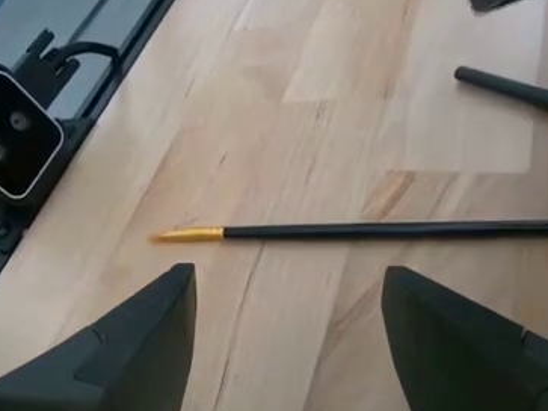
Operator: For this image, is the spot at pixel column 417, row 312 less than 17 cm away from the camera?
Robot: yes
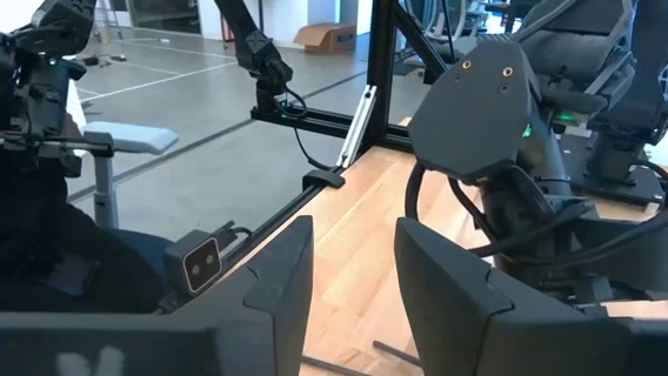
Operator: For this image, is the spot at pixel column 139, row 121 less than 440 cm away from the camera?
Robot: yes
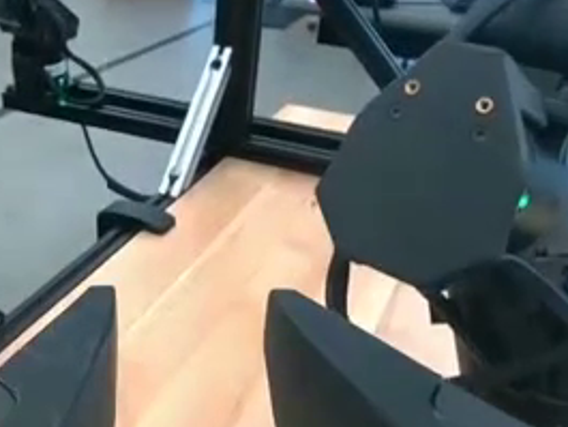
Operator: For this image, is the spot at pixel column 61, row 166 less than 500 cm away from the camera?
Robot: yes
